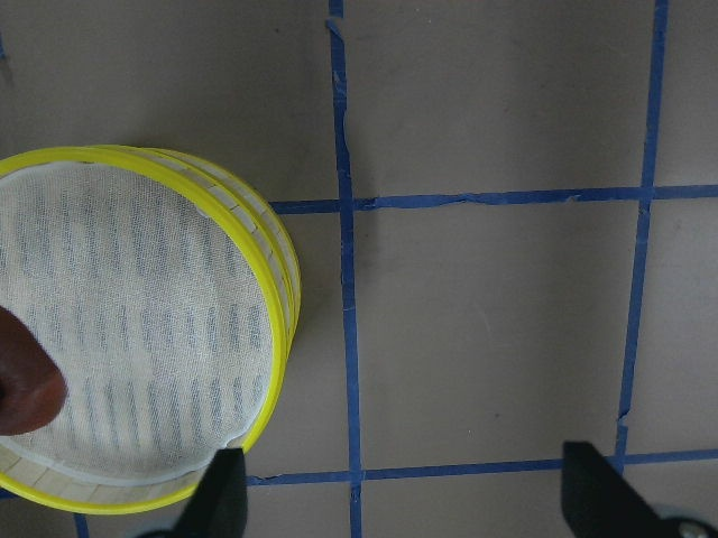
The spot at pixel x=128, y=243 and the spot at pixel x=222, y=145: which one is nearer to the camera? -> spot at pixel x=128, y=243
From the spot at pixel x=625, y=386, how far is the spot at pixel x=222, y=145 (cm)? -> 38.7
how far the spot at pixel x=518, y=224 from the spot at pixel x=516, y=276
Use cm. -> 4.2
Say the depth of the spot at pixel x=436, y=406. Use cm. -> 44.3
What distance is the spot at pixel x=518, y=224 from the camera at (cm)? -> 40.8
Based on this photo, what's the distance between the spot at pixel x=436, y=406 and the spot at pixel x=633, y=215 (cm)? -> 22.2
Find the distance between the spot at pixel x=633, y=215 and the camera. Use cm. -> 41.0
